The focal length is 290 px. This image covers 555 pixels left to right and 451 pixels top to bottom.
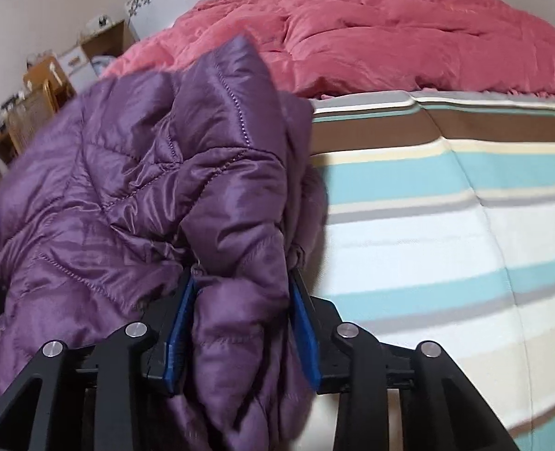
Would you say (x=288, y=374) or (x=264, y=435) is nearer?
(x=264, y=435)

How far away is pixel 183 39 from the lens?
649 millimetres

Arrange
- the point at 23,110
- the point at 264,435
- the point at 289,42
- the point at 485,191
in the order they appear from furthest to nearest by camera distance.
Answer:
1. the point at 23,110
2. the point at 289,42
3. the point at 485,191
4. the point at 264,435

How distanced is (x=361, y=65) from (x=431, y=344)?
418mm

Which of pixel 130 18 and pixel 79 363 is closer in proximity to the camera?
pixel 79 363

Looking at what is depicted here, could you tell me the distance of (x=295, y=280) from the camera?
112 millimetres

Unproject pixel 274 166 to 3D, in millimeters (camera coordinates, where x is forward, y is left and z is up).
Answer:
(114, 1, 24)

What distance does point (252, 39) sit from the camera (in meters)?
0.55

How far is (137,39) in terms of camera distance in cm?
183.8

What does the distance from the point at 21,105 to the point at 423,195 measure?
1.63 m

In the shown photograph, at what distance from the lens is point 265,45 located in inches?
21.43

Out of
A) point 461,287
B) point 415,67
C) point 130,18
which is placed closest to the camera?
point 461,287

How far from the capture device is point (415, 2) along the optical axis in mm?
508

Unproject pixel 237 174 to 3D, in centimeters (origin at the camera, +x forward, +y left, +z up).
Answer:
(10.9, 1.5, 2.0)

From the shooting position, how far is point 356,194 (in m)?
0.19

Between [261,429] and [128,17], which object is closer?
[261,429]

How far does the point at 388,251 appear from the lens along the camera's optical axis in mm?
157

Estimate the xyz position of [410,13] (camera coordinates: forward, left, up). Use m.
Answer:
(0.472, -0.334, 0.482)

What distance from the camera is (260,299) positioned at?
95 mm

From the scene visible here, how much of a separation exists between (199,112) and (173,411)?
12.3cm

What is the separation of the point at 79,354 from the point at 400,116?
0.916 ft

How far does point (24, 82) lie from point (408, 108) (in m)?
2.41

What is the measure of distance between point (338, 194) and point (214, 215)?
0.11 m
